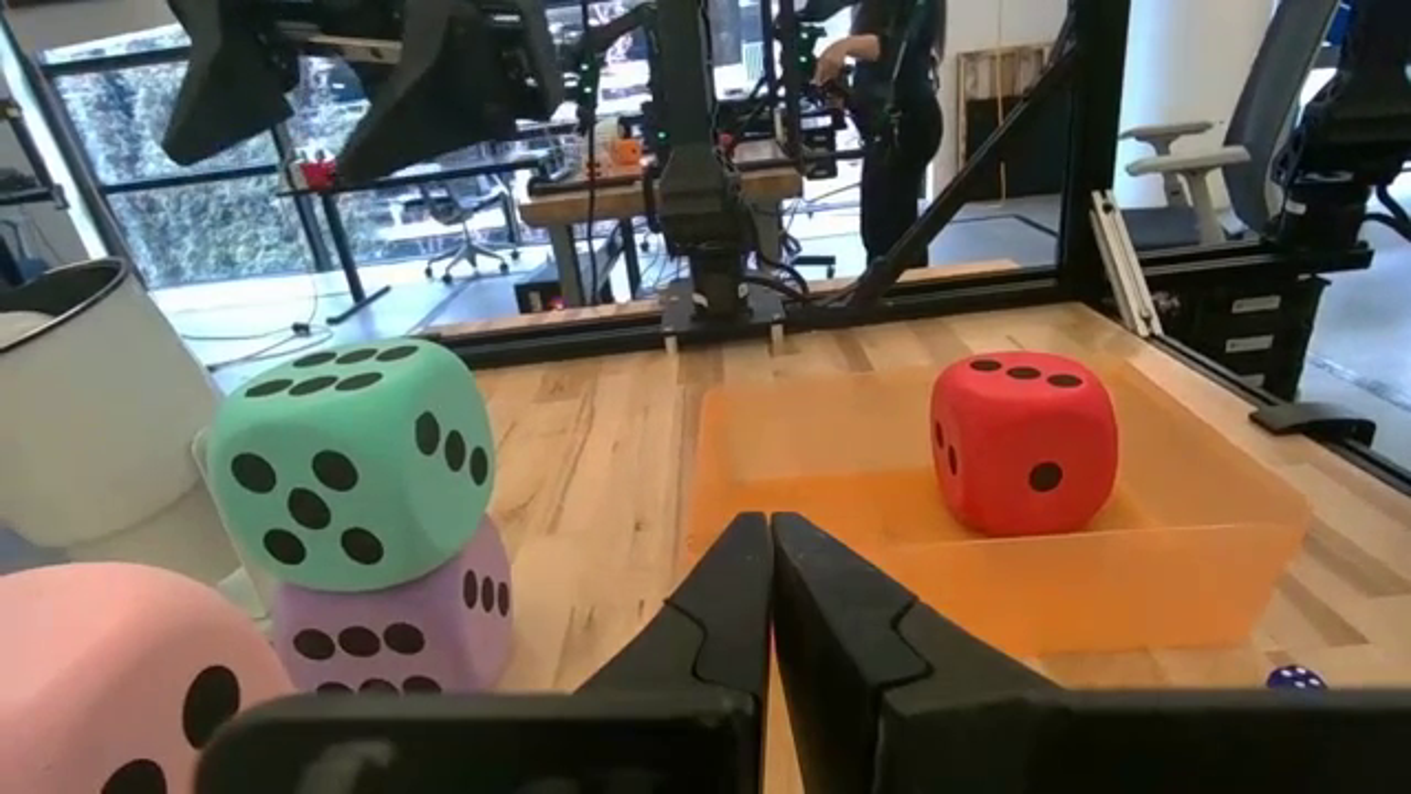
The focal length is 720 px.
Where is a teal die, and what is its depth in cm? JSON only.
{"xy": [349, 453], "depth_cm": 25.0}
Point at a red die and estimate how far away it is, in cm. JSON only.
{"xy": [1021, 404], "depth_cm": 35.9}
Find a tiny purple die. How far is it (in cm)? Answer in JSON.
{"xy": [408, 638], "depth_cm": 29.6}
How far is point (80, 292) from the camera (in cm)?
34.8
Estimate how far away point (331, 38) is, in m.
0.315
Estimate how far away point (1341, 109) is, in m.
0.650
